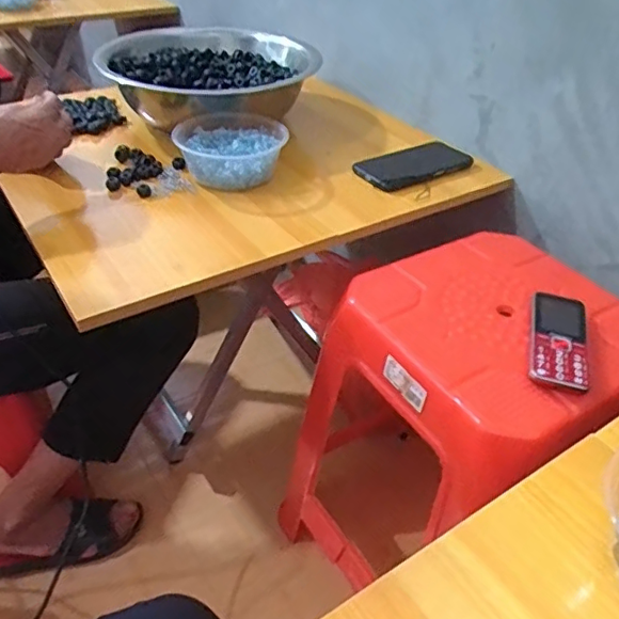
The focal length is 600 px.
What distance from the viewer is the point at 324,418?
0.77 meters

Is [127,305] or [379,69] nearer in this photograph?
[127,305]

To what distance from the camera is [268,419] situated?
1138mm

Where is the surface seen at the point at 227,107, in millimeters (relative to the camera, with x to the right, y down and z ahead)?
(-113, -279, 824)

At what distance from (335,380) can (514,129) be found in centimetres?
41.6

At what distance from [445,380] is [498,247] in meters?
0.26

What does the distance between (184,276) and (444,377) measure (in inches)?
11.16

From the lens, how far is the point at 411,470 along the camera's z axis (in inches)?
40.84

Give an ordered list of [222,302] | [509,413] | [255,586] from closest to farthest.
[509,413] < [255,586] < [222,302]

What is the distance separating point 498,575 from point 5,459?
0.72 metres

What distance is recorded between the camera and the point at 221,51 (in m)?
0.98

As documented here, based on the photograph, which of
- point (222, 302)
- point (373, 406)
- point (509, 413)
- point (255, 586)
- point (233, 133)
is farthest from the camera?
point (222, 302)

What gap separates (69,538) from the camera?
0.90 m

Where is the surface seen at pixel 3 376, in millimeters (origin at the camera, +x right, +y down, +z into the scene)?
(-383, 83, 746)

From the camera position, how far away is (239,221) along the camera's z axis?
0.72m

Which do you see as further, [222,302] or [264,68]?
[222,302]

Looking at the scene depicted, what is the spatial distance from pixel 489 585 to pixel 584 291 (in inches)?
16.08

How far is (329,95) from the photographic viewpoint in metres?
0.95

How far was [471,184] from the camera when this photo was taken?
810 millimetres

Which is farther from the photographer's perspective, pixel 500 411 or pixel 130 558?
pixel 130 558

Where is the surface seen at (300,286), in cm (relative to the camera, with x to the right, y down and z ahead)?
(-1.5, -3.9, 101.2)

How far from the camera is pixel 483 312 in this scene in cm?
63.0

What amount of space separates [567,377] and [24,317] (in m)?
0.61
